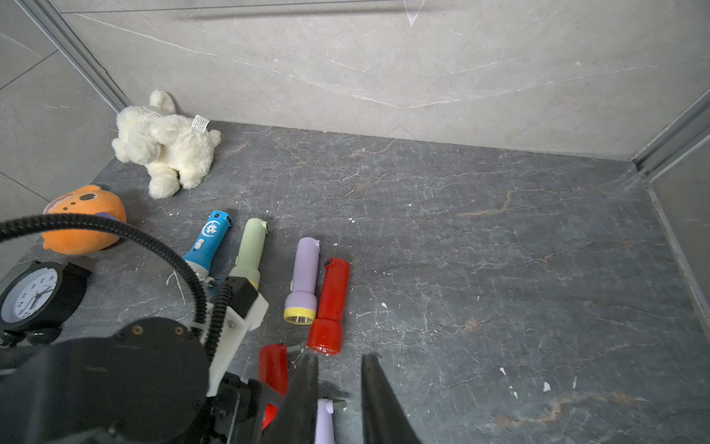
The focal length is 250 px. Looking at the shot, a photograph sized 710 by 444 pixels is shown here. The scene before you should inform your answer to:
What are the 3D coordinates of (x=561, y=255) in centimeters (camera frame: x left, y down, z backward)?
(-33.1, 4.6, -37.4)

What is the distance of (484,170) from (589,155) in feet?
0.660

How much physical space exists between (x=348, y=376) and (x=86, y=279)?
1.615 feet

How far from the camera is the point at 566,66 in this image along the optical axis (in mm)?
370

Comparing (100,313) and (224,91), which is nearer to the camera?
(100,313)

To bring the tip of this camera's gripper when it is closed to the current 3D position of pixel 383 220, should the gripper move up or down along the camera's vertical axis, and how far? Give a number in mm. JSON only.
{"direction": "up", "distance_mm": 53}

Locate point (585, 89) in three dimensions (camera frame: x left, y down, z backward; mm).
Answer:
(-379, -193, -387)

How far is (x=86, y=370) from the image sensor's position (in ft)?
0.350

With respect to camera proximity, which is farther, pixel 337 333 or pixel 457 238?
pixel 457 238

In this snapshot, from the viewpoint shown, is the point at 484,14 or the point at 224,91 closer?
the point at 484,14

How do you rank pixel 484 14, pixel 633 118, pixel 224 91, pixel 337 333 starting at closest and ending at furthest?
pixel 337 333
pixel 484 14
pixel 633 118
pixel 224 91

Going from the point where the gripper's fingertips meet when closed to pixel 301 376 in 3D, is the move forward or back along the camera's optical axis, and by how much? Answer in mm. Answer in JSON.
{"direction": "back", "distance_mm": 17}

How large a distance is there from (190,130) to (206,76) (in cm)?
15.2

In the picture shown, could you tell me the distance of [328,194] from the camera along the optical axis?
48.1 centimetres

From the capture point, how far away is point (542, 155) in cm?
46.8

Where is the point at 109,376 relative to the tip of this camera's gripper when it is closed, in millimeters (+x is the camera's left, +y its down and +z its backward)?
(105, 14, -17)

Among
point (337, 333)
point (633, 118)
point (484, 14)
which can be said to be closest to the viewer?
point (337, 333)

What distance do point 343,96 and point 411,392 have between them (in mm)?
484

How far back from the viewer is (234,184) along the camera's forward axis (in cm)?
52.4

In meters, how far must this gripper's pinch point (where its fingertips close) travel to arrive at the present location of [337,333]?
0.245

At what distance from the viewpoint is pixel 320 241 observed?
1.417ft

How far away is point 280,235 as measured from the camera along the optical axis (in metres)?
0.449

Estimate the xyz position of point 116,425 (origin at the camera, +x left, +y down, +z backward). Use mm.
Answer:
(96, 81, -106)

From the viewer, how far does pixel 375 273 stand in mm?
393

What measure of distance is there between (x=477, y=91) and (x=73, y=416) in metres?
0.552

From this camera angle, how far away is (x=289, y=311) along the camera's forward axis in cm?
33.4

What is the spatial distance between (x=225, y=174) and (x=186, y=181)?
0.075m
